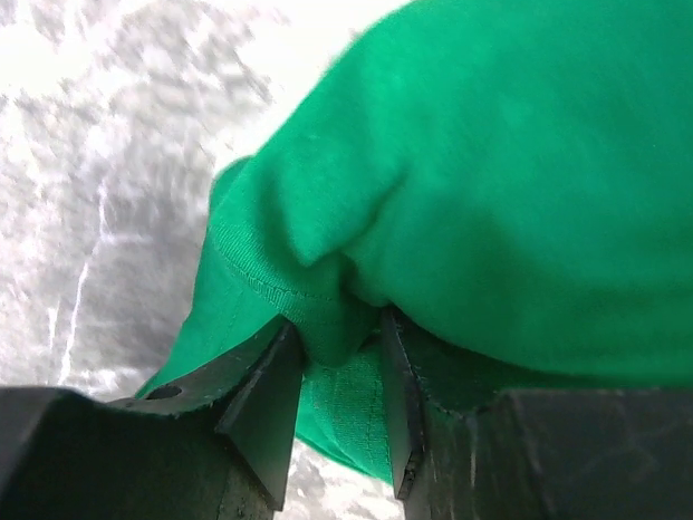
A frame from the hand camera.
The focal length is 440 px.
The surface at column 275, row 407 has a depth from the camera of 0.101 meters.
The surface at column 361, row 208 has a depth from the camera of 0.116 meters.
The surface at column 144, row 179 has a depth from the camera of 0.165 meters.
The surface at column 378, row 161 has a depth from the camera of 0.112 meters.
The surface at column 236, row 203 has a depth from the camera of 0.122 meters.
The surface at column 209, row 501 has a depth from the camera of 0.066 meters.
